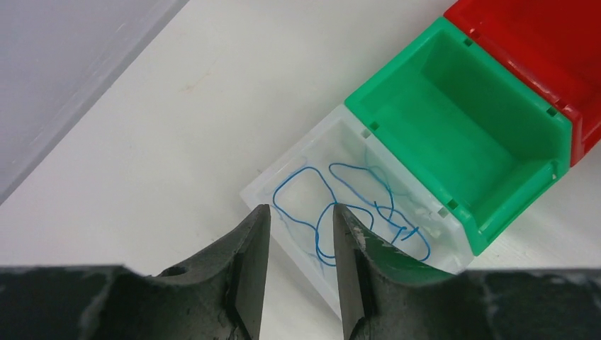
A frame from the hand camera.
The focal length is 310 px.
[request] What's the grasp width for the adjoining green plastic bin, in cm?
[reply] 11.9 cm.
[request] wondering how long the adjoining green plastic bin is
Report lengths in cm.
[reply] 18.0 cm.
[request] What's the camera depth reading for the adjoining green plastic bin, in cm?
[reply] 32.3 cm.
